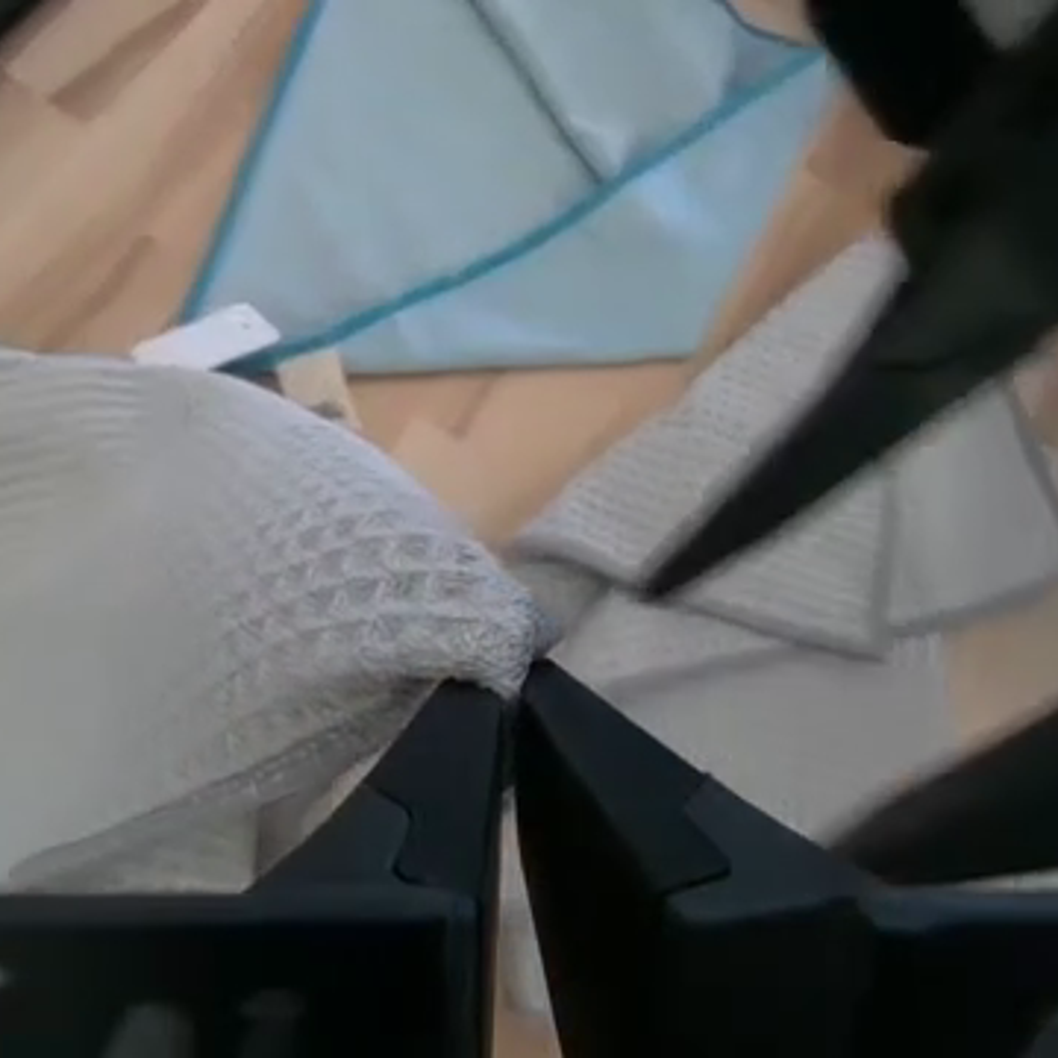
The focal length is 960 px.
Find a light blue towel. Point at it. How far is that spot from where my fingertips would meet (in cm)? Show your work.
Where the fingertips would meet: at (499, 705), depth ~ 11.0 cm
Light blue towel: at (524, 160), depth ~ 42.6 cm
Ahead = object depth - fingertip depth = 42.6 - 11.0 = 31.6 cm
Right of the fingertips ~ 4.1 cm
Down from the fingertips ~ -18.9 cm
Distance = sqrt(ahead**2 + right**2 + down**2) = sqrt(31.6**2 + 4.1**2 + (-18.9)**2) = 37.0 cm
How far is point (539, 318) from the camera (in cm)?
40.6
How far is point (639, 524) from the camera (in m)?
0.39
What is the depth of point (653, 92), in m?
0.45
